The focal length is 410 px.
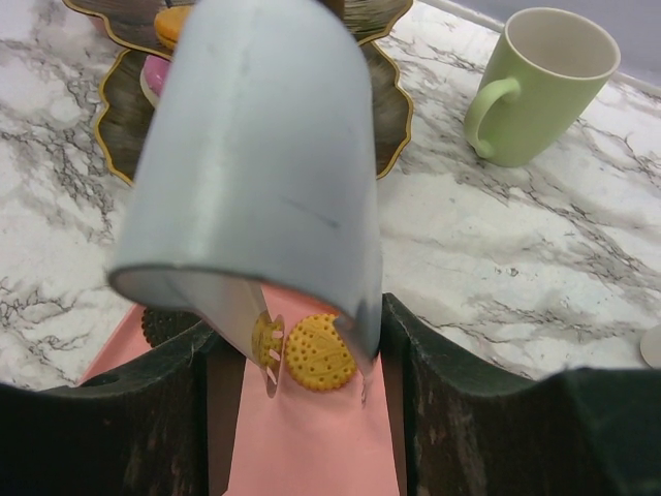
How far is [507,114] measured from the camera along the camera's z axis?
0.979 feet

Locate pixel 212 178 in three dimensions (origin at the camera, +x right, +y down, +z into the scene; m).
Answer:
(-0.022, -0.013, 0.074)

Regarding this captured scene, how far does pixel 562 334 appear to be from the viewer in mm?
284

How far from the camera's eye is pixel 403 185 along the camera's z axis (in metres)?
0.338

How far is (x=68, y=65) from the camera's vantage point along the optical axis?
380 mm

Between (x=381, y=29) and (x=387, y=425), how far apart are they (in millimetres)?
226

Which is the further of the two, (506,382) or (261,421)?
(261,421)

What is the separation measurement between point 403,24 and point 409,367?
457mm

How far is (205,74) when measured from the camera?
0.082 m

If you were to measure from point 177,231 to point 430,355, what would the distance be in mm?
57

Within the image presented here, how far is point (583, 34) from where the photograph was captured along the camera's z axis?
29.9 centimetres

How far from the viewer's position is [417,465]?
0.277 feet

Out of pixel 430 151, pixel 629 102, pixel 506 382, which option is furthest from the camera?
pixel 629 102

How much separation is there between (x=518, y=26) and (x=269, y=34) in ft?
0.957

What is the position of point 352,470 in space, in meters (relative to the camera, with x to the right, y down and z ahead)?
(0.011, 0.126, 0.231)

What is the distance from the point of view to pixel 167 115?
0.266ft

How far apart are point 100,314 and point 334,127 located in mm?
246

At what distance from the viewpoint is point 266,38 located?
0.281 ft

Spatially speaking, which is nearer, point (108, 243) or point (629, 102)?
point (108, 243)

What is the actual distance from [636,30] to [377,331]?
48.7cm

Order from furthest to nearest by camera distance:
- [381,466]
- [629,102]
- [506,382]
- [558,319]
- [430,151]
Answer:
[629,102] > [430,151] > [558,319] > [381,466] > [506,382]

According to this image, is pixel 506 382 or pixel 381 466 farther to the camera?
pixel 381 466

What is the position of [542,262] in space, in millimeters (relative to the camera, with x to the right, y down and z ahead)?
(162, 9, 312)
